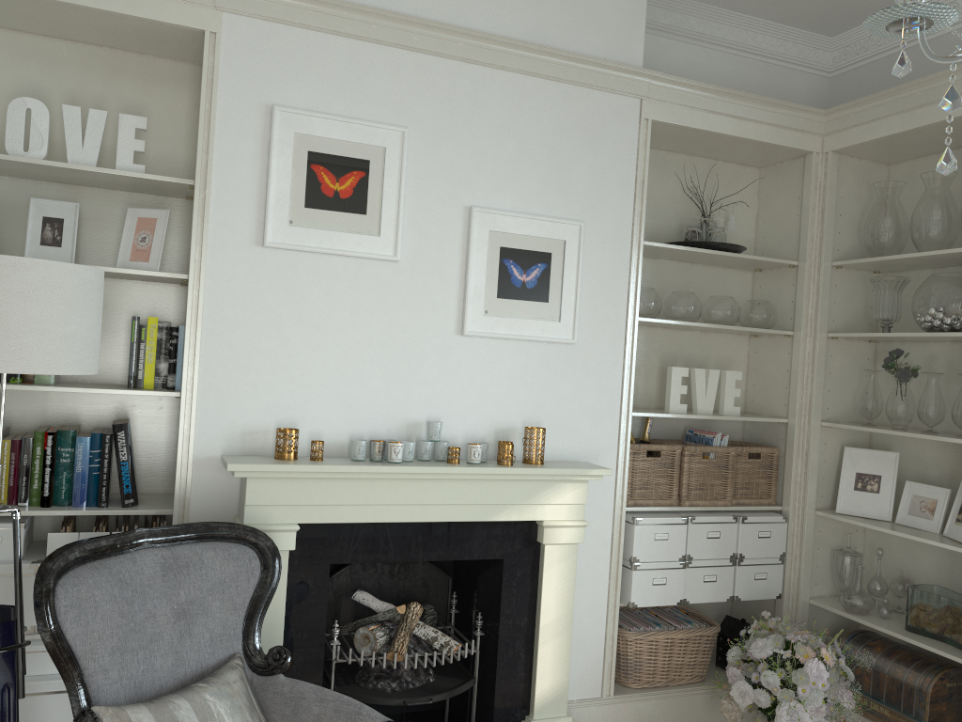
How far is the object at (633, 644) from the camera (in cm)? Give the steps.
Endpoints: (637, 609), (634, 687)
Real size ≈ 35.2 cm
Size in pixels = √((637 - 634)² + (687 - 609)²) = 78 px
Focal length ≈ 830 px
Depth = focal length · real size / size in pixels = 830 · 35.2 / 78 = 374.6 cm
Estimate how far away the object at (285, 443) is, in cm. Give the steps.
Endpoints: (286, 427), (286, 460)
Real size ≈ 11.3 cm
Size in pixels = 460 - 427 = 33 px
Depth = focal length · real size / size in pixels = 830 · 11.3 / 33 = 284.2 cm
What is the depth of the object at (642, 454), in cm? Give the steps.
Endpoints: (646, 417), (643, 501)
Real size ≈ 38.9 cm
Size in pixels = √((646 - 643)² + (501 - 417)²) = 84 px
Depth = focal length · real size / size in pixels = 830 · 38.9 / 84 = 384.4 cm
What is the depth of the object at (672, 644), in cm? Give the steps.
Endpoints: (670, 606), (670, 684)
Real size ≈ 35.8 cm
Size in pixels = 684 - 606 = 78 px
Depth = focal length · real size / size in pixels = 830 · 35.8 / 78 = 380.9 cm
